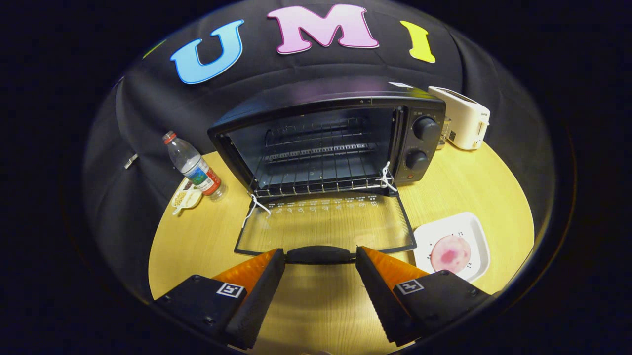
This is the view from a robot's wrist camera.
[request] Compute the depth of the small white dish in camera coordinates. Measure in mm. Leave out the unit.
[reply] 351
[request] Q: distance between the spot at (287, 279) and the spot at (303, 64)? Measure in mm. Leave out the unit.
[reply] 664
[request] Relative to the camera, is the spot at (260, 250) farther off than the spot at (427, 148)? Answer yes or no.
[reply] Yes
